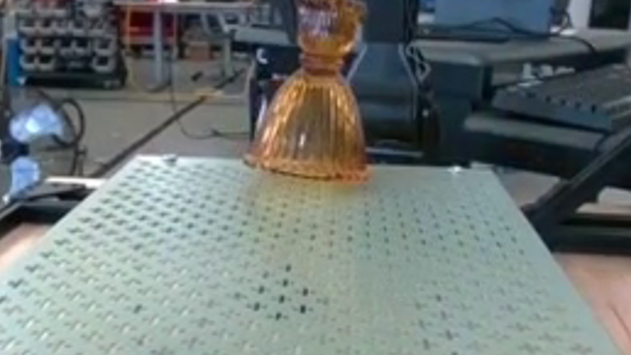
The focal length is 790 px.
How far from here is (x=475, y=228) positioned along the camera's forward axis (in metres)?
0.351

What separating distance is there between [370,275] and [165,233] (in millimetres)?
92

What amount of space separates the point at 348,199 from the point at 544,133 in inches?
21.37

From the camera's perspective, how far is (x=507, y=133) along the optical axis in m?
0.892

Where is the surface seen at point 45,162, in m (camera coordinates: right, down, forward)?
(-0.903, -0.046, 2.631)

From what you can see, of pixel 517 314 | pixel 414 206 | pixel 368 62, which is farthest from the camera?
pixel 368 62

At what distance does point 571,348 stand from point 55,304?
0.166m

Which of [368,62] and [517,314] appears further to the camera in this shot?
[368,62]

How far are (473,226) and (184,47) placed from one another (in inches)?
148.87

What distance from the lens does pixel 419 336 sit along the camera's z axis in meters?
0.245

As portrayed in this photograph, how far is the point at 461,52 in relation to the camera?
0.949 metres

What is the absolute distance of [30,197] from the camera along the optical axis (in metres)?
0.747

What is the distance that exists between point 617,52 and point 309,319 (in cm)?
99.8

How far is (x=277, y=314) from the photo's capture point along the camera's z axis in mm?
257

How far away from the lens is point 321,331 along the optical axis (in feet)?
0.807

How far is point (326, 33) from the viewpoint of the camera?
41.4 centimetres

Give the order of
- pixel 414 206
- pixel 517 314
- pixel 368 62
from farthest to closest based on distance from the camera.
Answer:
pixel 368 62, pixel 414 206, pixel 517 314

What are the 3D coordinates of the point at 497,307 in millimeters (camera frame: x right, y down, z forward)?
(62, 45, 271)

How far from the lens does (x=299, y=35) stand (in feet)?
1.382

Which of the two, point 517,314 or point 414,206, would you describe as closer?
point 517,314

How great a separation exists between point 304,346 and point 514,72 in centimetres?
76.5

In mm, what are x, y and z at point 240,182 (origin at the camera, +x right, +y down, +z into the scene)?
(-39, 3, 408)
